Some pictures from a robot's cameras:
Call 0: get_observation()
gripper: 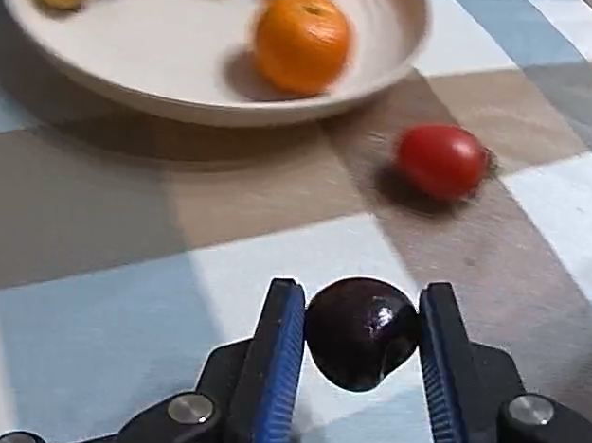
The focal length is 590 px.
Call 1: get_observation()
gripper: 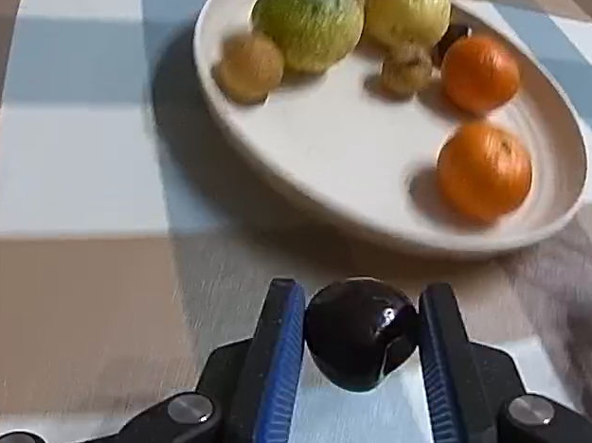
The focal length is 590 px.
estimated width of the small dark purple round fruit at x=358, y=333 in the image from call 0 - 2.5 centimeters.
